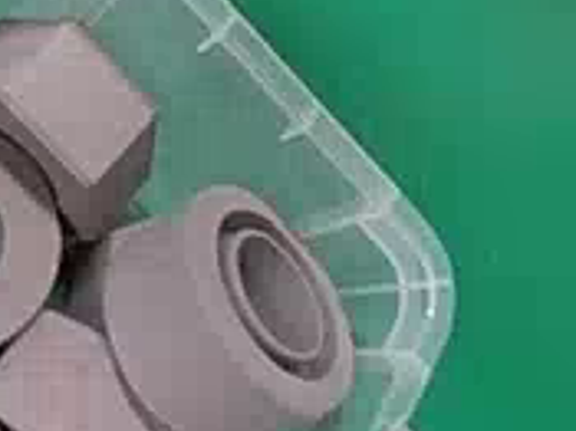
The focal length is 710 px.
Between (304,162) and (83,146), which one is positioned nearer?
(83,146)

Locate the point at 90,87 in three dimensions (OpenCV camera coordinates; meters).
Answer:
(-0.078, -0.051, 0.277)

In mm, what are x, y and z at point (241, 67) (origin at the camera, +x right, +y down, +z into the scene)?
(-18, -55, 269)

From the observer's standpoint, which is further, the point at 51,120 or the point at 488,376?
the point at 488,376

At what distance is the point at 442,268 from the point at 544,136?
1.134ft

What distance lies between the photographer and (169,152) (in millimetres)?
330

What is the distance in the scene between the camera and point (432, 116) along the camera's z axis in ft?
1.79

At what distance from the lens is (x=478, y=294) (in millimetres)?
543

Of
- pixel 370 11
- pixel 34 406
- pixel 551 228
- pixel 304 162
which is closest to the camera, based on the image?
pixel 34 406

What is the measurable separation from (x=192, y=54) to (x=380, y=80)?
26.6cm

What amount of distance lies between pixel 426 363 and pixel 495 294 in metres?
0.27

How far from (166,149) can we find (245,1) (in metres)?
0.17

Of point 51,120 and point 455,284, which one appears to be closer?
point 51,120

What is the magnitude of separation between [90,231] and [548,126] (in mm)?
431

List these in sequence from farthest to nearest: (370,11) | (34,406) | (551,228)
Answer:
(551,228) → (370,11) → (34,406)

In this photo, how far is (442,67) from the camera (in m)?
0.56

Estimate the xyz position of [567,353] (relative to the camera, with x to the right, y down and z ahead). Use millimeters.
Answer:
(205, 106, 589)

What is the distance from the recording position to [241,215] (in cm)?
29.3

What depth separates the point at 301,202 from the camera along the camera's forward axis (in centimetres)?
31.7

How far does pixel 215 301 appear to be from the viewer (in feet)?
0.81

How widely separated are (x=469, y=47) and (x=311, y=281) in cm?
33.1

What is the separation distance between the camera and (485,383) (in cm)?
53.2

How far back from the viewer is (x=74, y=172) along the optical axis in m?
0.27
